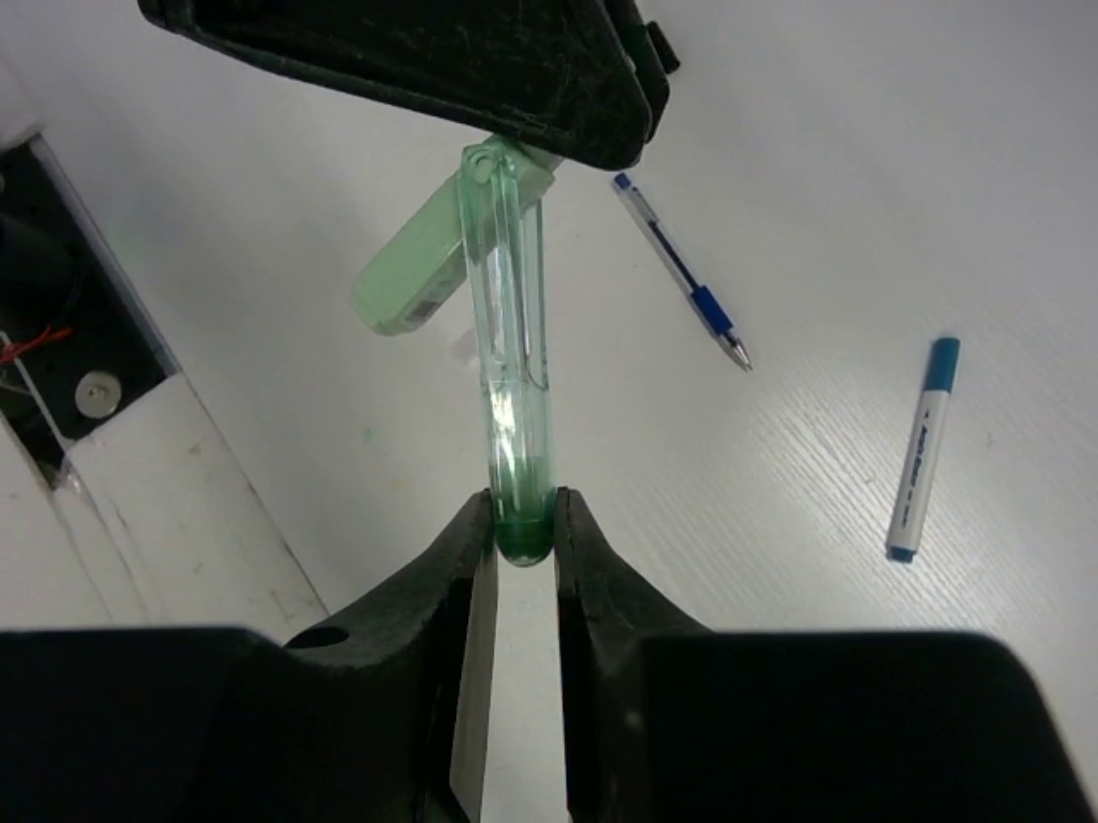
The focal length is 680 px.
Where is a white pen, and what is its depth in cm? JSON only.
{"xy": [917, 479], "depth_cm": 35.0}
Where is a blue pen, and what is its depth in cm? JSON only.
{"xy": [714, 316], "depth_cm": 37.5}
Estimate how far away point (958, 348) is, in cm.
35.8
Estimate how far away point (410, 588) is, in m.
0.09
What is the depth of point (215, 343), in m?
0.41
